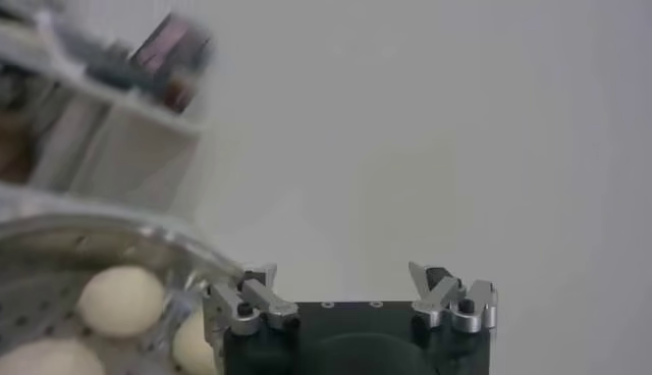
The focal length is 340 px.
> Depth reading at pixel (614, 148)?
Pixel (614, 148) sits about 398 mm away.
> Tell me: pixel (150, 96) or pixel (375, 123), which is nearer the camera?
Looks like pixel (375, 123).
> How far from the camera would you say pixel (398, 145) is?
581 mm or so.
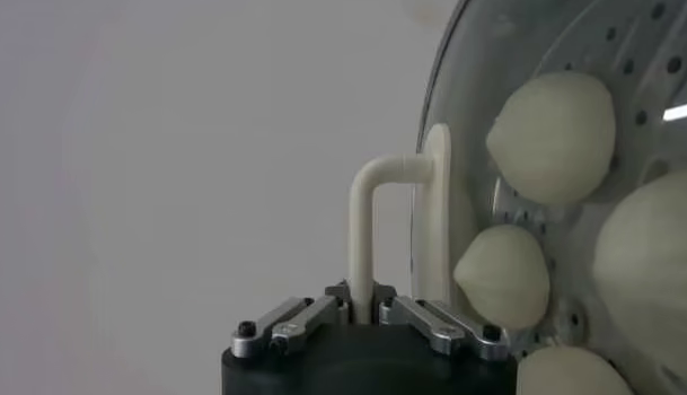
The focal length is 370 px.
> Depth reading at pixel (146, 87)?
Pixel (146, 87) sits about 505 mm away.
> How far from the camera would you say pixel (15, 59) is?
484 mm or so.
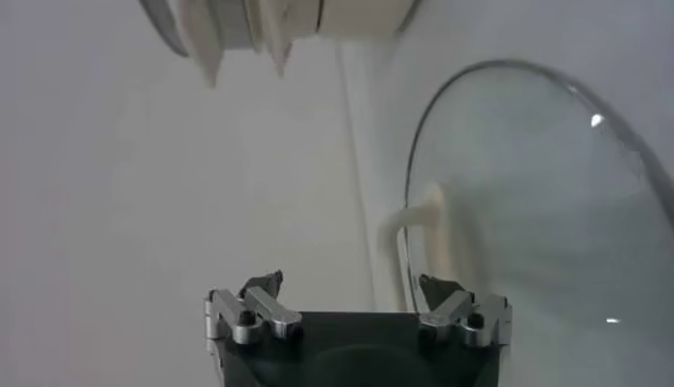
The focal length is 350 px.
> Depth reading at the lid near (527, 210)?
The lid near (527, 210) sits about 217 mm away.
> How far from the camera would you say pixel (79, 308) is?
512 mm or so.
